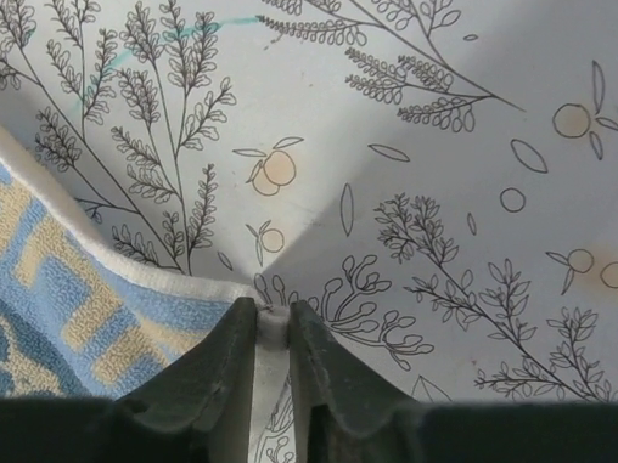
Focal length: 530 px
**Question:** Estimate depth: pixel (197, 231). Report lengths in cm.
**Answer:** about 15.3 centimetres

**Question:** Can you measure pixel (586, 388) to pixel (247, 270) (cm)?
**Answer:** about 9.7 centimetres

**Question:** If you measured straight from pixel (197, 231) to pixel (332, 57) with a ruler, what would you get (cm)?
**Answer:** about 6.1 centimetres

